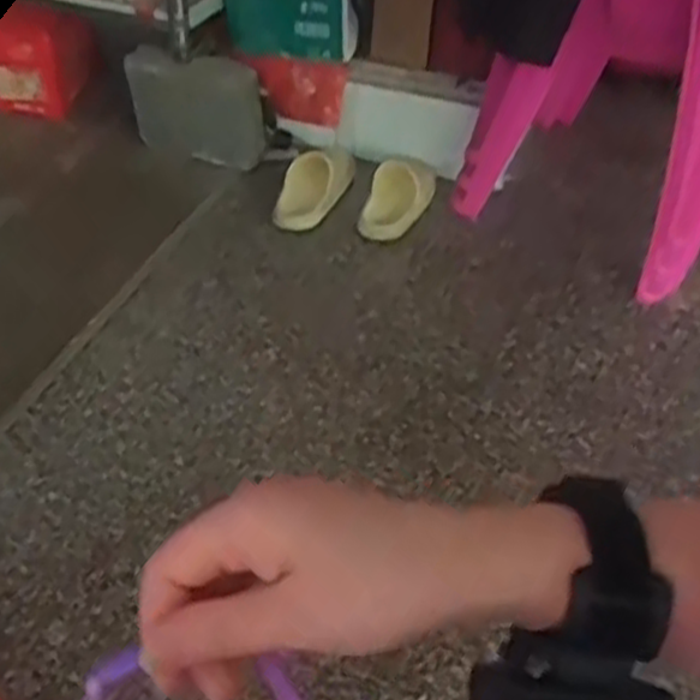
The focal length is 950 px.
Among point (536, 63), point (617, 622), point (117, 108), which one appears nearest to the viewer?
point (617, 622)

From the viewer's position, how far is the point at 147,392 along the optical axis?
1.380m

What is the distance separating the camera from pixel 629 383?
147.5 cm

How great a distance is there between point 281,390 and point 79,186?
0.552 m

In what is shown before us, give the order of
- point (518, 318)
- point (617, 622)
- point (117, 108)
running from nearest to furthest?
point (617, 622)
point (518, 318)
point (117, 108)

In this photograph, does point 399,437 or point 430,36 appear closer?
point 399,437

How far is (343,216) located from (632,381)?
56.4cm

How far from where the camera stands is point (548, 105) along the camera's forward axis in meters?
1.796

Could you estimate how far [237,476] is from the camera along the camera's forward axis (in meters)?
1.272

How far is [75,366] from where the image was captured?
1.436 meters

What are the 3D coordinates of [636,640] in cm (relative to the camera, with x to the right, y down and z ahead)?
(9.8, 9.9, 32.0)

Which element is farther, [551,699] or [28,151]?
[28,151]

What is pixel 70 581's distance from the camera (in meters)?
1.159

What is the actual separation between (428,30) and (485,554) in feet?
4.894

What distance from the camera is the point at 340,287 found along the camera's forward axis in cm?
157.9

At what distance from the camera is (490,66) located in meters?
1.520

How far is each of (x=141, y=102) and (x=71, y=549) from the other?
0.882 metres

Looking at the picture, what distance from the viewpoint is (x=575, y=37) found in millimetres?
1538

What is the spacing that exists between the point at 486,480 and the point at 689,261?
1.912ft

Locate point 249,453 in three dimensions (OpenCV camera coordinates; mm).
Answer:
(-139, 143, 1308)

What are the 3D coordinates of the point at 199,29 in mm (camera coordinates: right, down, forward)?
(-273, -582, 1741)

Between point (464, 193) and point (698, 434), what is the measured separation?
0.588 metres
